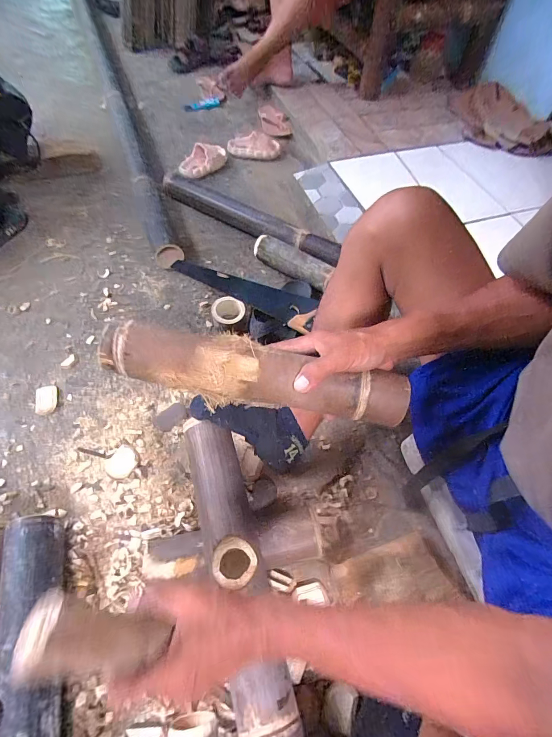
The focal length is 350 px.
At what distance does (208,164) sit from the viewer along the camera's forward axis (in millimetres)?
1133

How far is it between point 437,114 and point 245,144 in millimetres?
720

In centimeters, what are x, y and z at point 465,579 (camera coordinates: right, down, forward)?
(30.7, 34.1, 53.6)

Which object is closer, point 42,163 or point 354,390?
point 354,390

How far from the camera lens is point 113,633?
0.255 meters

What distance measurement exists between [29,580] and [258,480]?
35.9 centimetres

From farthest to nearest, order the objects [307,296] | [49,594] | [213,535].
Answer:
[307,296] > [213,535] > [49,594]

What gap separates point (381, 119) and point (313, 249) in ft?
2.607

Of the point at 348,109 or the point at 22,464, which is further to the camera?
the point at 348,109

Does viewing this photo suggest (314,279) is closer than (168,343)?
No

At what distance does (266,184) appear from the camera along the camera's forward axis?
1098 millimetres

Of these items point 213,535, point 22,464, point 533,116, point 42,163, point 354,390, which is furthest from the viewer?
point 533,116

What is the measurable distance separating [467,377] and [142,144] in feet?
3.862

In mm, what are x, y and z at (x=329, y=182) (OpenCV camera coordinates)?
(165, -563, 1089)

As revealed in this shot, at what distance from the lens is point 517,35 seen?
1173 mm

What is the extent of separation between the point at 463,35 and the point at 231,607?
1.959 metres

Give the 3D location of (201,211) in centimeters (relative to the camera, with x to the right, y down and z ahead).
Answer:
(-21.2, -45.0, 103.5)

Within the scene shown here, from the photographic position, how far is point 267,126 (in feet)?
4.246

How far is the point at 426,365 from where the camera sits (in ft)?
1.572

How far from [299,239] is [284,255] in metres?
0.064

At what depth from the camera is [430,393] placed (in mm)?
484

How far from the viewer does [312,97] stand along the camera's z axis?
133.5 centimetres

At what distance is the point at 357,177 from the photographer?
46.05 inches
